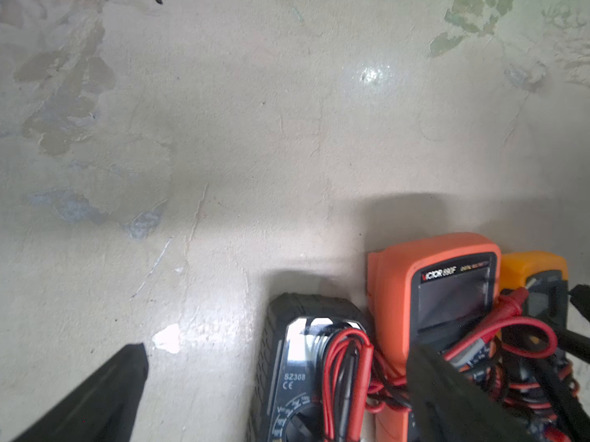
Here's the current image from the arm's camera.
How far do I shift left or right to line up with the orange multimeter at (430, 278)? Reply in plain English.
=> In the left-right direction, the orange multimeter at (430, 278) is displaced from the claw by 8.7 cm to the right.
Suppose you drive the end effector forward by 5 cm. Would you still come up short of the orange multimeter at (430, 278)? Write 1 for yes and 0 for no.
=> 1
